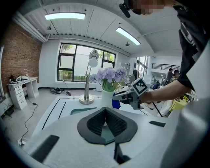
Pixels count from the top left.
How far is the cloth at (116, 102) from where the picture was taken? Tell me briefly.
Its depth is about 183 mm.
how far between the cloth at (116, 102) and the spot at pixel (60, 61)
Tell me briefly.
Looks like 1933 mm.
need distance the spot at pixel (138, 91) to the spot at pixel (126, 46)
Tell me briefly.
Best guess: 1921 mm.
